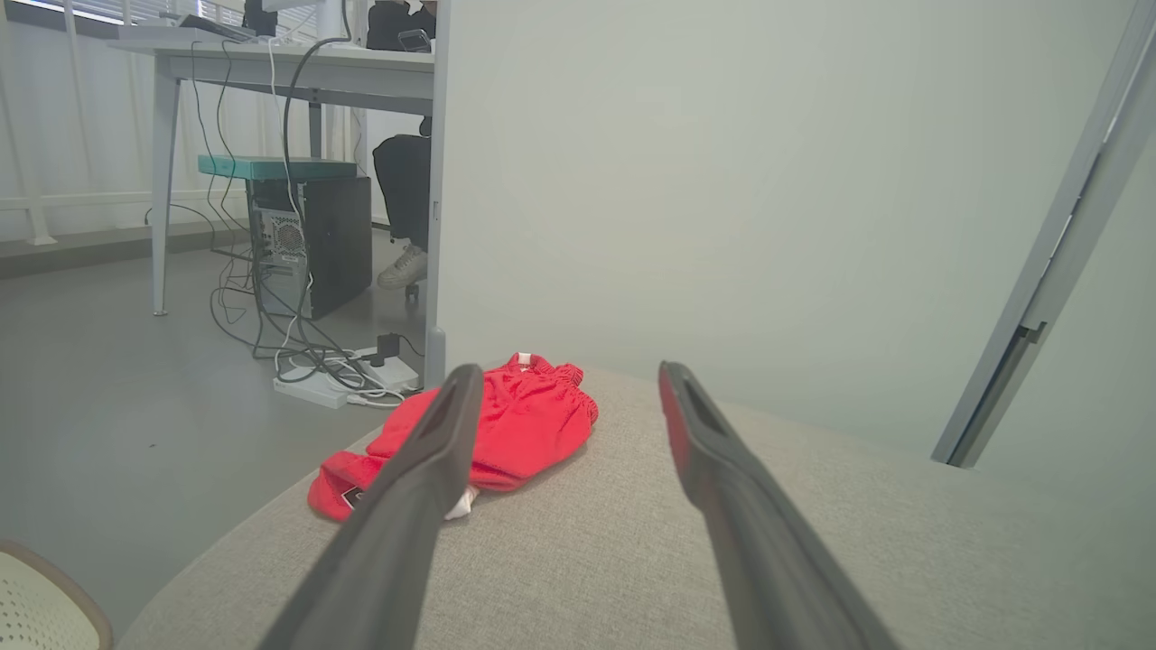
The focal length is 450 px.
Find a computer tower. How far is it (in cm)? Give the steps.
Pixel: (319, 245)
Edge pixels: (253, 250), (370, 246)
Size in pixels = √((370 - 253)² + (250 - 246)²) = 117 px
Physical size ≈ 42.0 cm
Distance from the camera = focal length × physical size / size in pixels = 450 × 42.0 / 117 = 161.5 cm
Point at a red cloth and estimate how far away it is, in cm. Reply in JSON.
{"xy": [539, 413], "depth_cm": 39.0}
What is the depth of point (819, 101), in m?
0.655
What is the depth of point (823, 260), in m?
0.716
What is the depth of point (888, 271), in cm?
69.0
